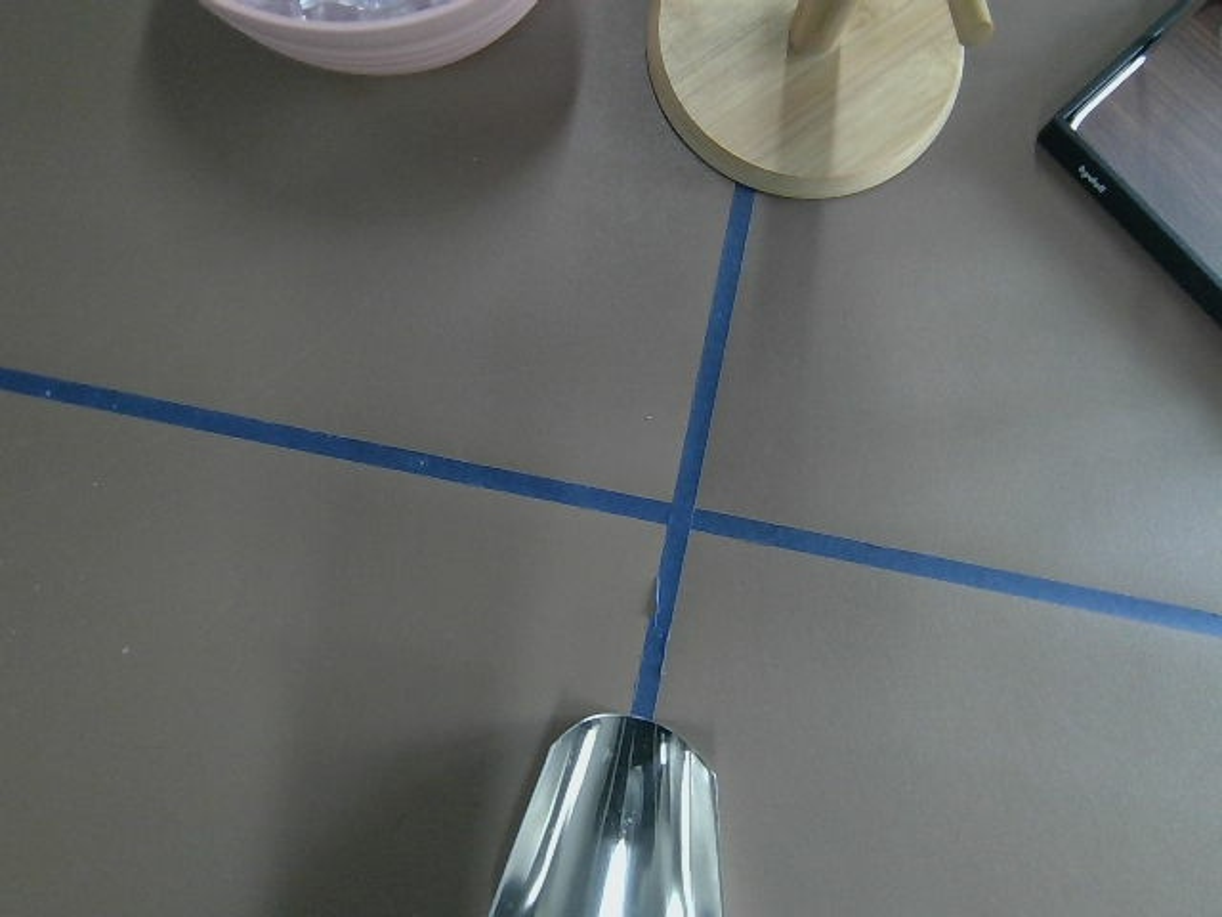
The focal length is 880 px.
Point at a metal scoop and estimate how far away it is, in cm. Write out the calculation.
Location: (617, 835)
Edge pixels: (526, 815), (716, 815)
Size in the image = 716 - 526 = 190 px
Physical size ≈ 7.9 cm
Depth = focal length * physical size / size in the image = 880 * 7.9 / 190 = 36.6 cm
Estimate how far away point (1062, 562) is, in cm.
39.8
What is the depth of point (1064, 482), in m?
0.403
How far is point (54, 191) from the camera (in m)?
0.405
